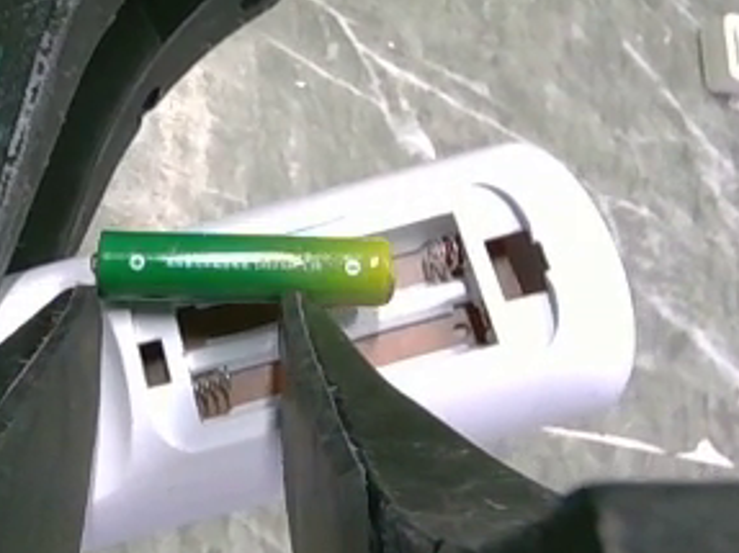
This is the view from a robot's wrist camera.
<question>Which of the point at x=153, y=75 and the point at x=439, y=392 is the camera farther from?</question>
<answer>The point at x=153, y=75</answer>
<question>Please report the distance between the lens and the green battery at x=243, y=266.</question>
<answer>14.5 cm</answer>
<question>Check which of the remote at x=513, y=333 and the point at x=704, y=330 is farther from the camera.</question>
<answer>The point at x=704, y=330</answer>
